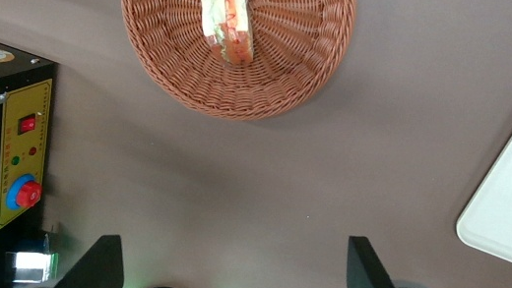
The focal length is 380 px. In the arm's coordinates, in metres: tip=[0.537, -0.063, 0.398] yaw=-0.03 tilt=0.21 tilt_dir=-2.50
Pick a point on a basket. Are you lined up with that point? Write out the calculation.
Basket: at (313, 54)
Spot straight below the gripper: (300, 79)
Error right in the picture ≈ 0.016 m
Error up in the picture ≈ 0.030 m
Picture right, in the arm's axes = (cos(yaw), sin(yaw)) = (cos(-0.03), sin(-0.03)) = (1.000, -0.030)
Picture up, in the arm's axes = (-sin(yaw), cos(yaw)) = (0.030, 1.000)
Move = error right * picture right + error up * picture up = 0.016 * (1.000, -0.030) + 0.030 * (0.030, 1.000) = (0.017, 0.030) m
New position = tip + move = (0.537, -0.063) + (0.017, 0.030) = (0.554, -0.033) m
Distance to move = sqrt(0.017^2 + 0.030^2) = 0.034 m
Lined up (within 0.02 m)? 0.034 >= 0.02, so no
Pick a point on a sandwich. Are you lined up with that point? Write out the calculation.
Sandwich: at (225, 1)
Spot straight below the gripper: (300, 79)
Error right in the picture ≈ -0.078 m
Error up in the picture ≈ 0.100 m
Picture right, in the arm's axes = (cos(yaw), sin(yaw)) = (cos(-0.03), sin(-0.03)) = (1.000, -0.030)
Picture up, in the arm's axes = (-sin(yaw), cos(yaw)) = (0.030, 1.000)
Move = error right * picture right + error up * picture up = -0.078 * (1.000, -0.030) + 0.100 * (0.030, 1.000) = (-0.075, 0.102) m
New position = tip + move = (0.537, -0.063) + (-0.075, 0.102) = (0.462, 0.039) m
Distance to move = sqrt((-0.075)^2 + 0.102^2) = 0.127 m
Lined up (within 0.02 m)? 0.127 >= 0.02, so no
